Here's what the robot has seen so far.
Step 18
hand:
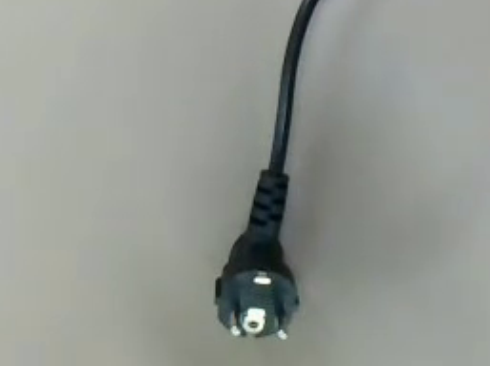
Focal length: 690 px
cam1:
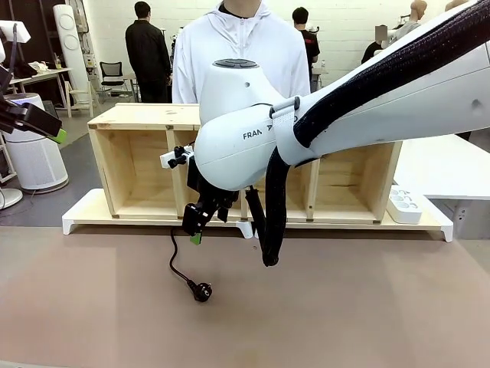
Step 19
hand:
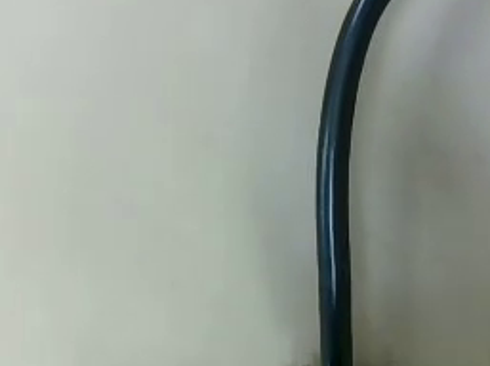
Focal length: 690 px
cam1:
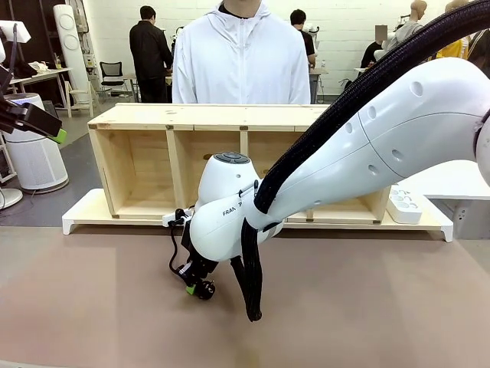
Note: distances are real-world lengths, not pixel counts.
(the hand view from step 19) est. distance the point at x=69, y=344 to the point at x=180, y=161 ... 5.8 centimeters
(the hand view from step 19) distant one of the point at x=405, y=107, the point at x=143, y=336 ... the point at x=143, y=336
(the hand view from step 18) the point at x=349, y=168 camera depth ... 31.0 centimeters
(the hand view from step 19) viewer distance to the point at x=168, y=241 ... 16.4 centimeters
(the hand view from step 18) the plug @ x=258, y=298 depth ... 28.3 centimeters
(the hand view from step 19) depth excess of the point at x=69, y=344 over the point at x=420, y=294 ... 2.8 centimeters
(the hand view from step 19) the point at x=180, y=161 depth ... 16.2 centimeters
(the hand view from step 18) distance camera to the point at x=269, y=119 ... 31.2 centimeters
